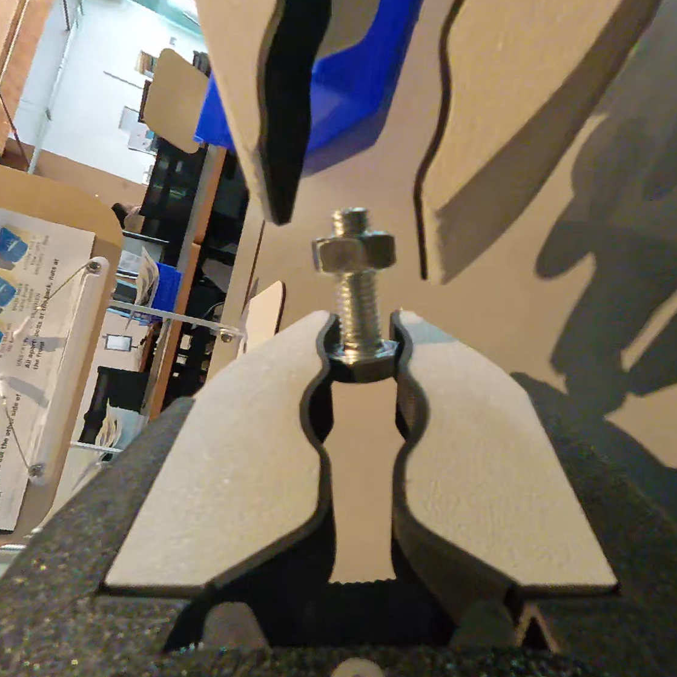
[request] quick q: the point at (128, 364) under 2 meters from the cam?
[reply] no
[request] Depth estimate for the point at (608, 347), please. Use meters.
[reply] approx. 0.123 meters
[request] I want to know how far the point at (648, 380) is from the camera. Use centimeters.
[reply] approx. 11.1 centimeters
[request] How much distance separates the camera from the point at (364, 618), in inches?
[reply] approx. 3.9 inches
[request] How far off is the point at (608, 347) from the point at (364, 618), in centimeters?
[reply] approx. 8.9 centimeters
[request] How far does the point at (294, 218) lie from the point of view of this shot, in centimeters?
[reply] approx. 47.9 centimeters
